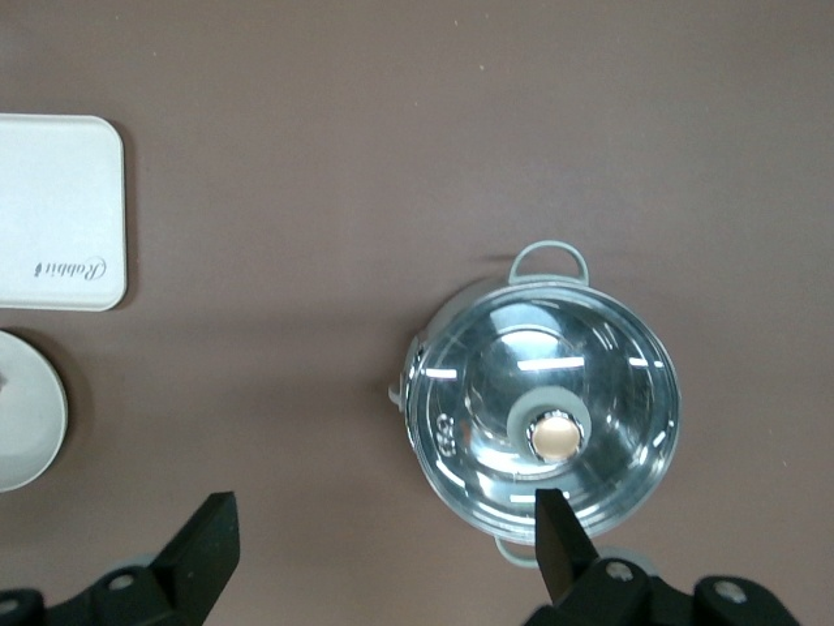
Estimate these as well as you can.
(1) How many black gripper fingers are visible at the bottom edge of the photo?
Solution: Two gripper fingers
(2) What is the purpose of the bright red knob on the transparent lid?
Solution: The knob is beige, not red.
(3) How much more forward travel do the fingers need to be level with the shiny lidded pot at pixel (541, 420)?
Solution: ~232 millimetres
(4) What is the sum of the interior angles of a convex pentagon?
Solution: The interior angles of a convex pentagon sum to 540 degrees.
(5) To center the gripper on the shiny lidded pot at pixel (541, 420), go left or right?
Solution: right
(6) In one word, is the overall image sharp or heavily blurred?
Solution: Sharp
